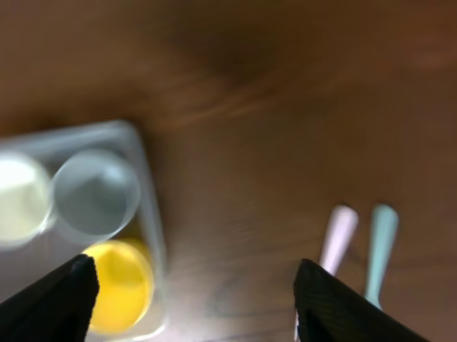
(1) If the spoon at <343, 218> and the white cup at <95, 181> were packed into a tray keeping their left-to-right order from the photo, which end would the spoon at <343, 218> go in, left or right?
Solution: Right
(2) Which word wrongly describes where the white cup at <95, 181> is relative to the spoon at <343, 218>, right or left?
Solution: Right
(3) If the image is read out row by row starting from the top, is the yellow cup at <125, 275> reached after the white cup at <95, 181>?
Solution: Yes
